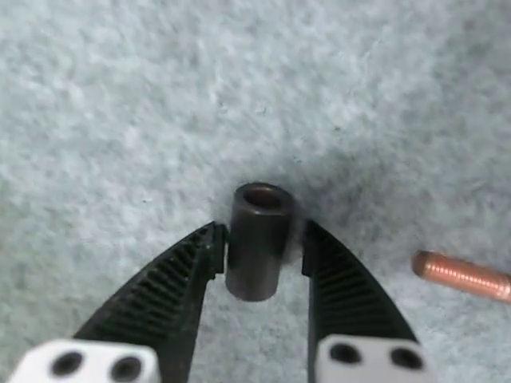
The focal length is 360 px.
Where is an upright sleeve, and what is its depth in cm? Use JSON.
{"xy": [257, 239], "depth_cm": 11.6}
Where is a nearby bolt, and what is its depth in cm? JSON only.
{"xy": [461, 274], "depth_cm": 12.5}
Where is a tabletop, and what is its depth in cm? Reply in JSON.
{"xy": [120, 96], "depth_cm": 11.0}
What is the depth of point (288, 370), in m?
0.171
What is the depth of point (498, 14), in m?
0.094
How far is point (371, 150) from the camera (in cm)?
11.4
